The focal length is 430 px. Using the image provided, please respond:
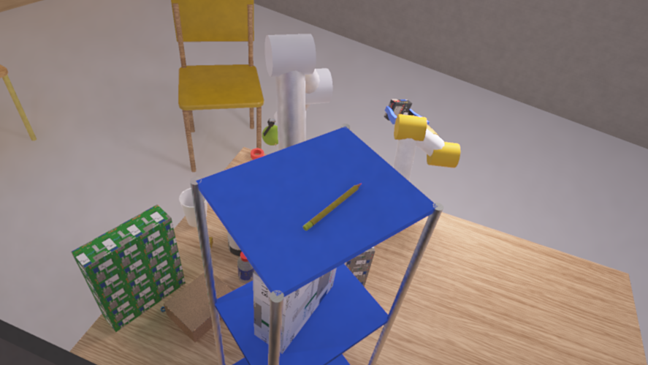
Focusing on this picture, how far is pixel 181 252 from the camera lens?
1.275 m

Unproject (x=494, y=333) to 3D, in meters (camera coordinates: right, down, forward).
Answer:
(0.476, 0.421, 1.190)

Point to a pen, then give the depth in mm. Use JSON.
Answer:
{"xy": [331, 207], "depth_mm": 573}

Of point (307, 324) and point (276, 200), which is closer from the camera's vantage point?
point (276, 200)

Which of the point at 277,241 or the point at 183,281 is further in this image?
the point at 183,281

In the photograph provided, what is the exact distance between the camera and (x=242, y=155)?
162.0 cm

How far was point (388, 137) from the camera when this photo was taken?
2.919m

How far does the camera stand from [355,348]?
3.662ft

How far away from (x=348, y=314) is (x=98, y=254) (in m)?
0.551

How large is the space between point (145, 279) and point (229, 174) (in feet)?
1.960

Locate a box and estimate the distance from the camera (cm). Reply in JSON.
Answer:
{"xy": [132, 266], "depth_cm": 99.7}

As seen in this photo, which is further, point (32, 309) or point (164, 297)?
point (32, 309)

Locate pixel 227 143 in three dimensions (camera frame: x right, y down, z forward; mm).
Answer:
(-613, -251, 2703)

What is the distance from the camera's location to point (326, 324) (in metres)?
0.802

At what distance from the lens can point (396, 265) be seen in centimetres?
132.2

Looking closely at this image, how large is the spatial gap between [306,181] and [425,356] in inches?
29.22

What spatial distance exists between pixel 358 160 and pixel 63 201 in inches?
83.20

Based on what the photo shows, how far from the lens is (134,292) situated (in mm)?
1053

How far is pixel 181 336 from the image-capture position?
1.091m
